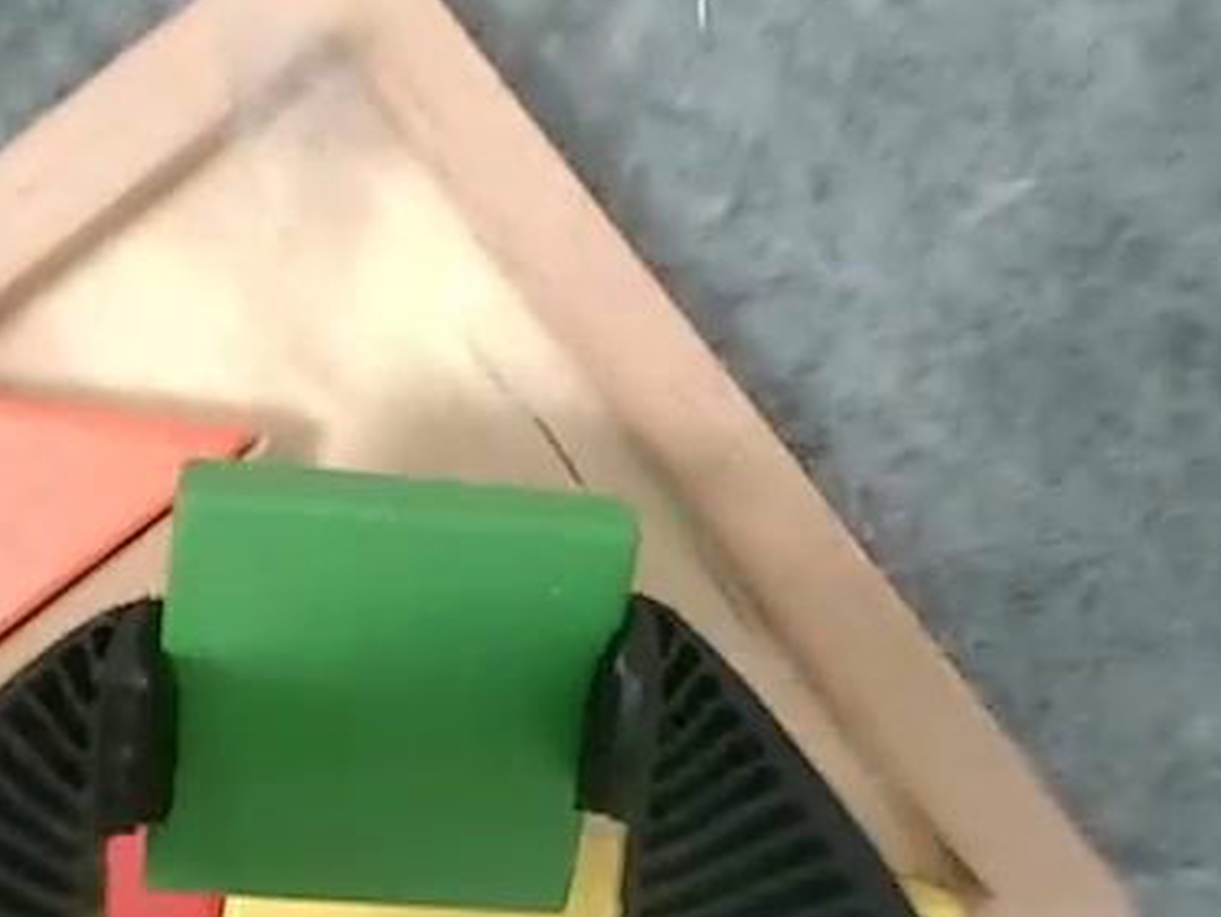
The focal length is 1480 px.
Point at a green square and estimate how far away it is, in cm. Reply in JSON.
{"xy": [396, 680], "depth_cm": 11.8}
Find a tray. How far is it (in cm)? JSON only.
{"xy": [670, 419], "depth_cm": 15.7}
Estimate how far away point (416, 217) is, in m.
0.159
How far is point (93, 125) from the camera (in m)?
0.155
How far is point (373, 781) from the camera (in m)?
0.119
